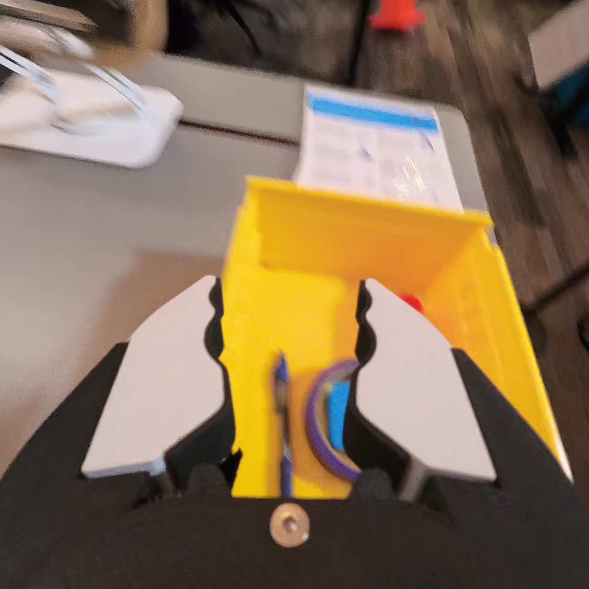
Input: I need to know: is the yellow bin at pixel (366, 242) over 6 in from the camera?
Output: Yep
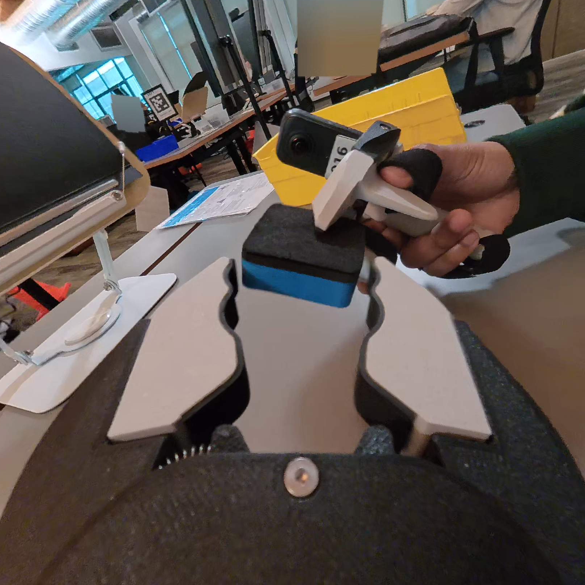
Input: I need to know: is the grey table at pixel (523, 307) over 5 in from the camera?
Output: Yep
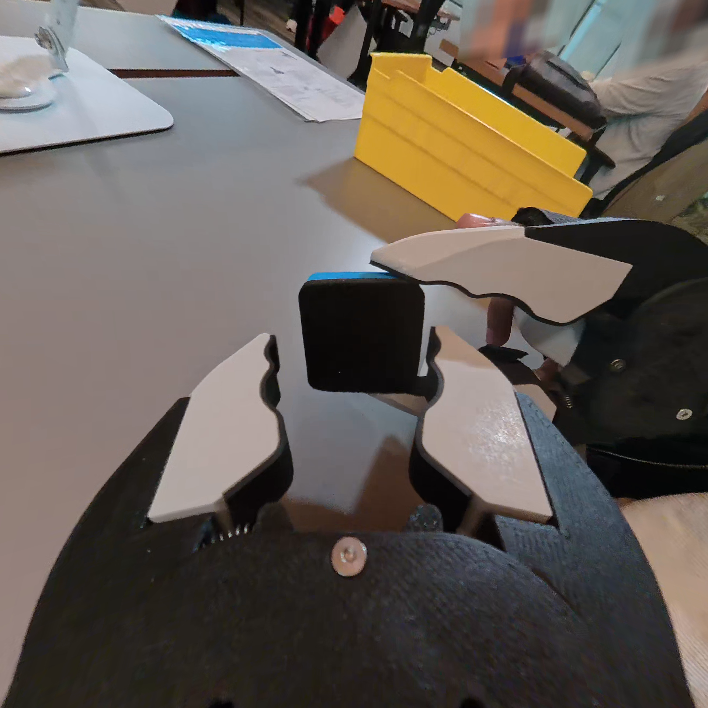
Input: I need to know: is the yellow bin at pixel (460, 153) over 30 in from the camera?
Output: Nope
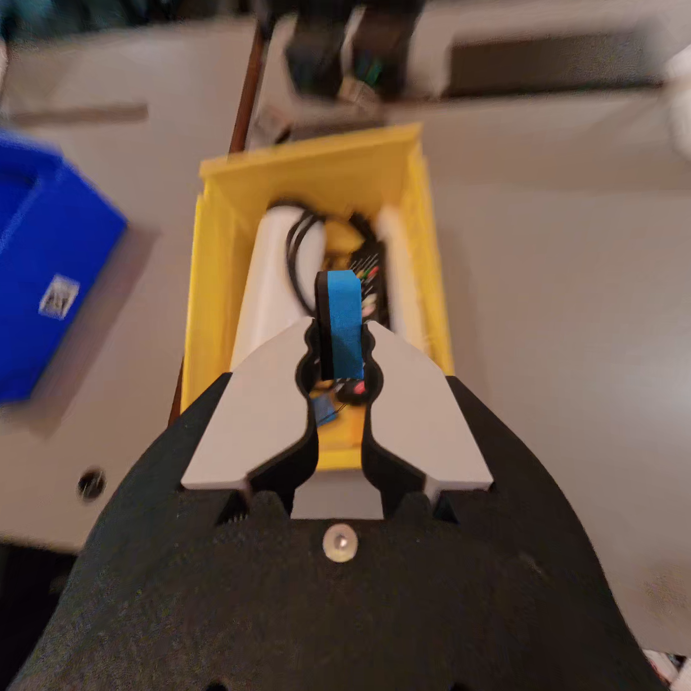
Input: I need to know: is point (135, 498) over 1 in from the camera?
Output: Yep
